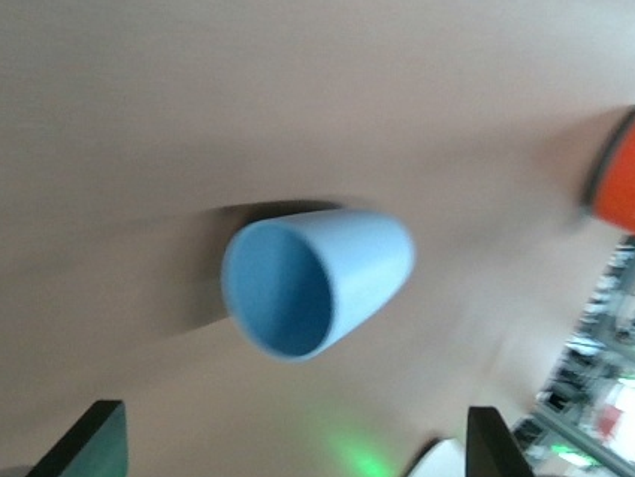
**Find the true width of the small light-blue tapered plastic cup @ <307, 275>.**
I'd say 0.073 meters.

